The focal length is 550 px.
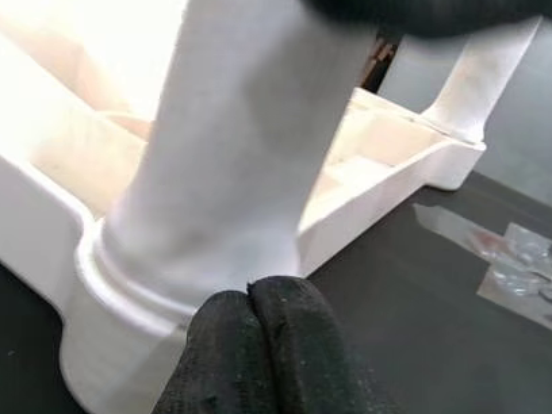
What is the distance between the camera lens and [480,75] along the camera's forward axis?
39.0 centimetres

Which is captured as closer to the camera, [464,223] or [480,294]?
[480,294]

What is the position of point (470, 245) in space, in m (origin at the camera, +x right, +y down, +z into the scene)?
(0.114, 0.024, 0.339)

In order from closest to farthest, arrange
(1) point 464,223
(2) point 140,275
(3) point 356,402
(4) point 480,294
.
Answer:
(3) point 356,402 < (2) point 140,275 < (4) point 480,294 < (1) point 464,223

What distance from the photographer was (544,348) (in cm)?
25.4

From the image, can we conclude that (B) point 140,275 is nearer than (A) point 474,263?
Yes

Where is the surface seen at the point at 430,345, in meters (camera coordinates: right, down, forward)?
(0.060, 0.055, 0.220)

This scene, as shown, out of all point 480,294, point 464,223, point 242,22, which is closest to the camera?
point 242,22

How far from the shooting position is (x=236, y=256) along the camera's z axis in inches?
4.39

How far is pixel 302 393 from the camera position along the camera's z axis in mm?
63

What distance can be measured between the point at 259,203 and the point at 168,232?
0.062 ft

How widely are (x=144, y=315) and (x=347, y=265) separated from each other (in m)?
0.16

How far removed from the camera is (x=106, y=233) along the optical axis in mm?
116

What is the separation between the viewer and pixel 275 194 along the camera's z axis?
4.27 inches

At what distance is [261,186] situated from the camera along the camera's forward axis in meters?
0.11

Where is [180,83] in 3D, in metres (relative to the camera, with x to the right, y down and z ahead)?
(-0.017, -0.022, 0.100)

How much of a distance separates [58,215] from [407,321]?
15.2 centimetres

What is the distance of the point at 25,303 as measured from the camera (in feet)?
0.50

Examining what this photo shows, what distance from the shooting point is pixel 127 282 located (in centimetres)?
11.1

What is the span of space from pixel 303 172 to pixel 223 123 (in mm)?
20

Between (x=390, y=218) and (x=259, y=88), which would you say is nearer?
(x=259, y=88)
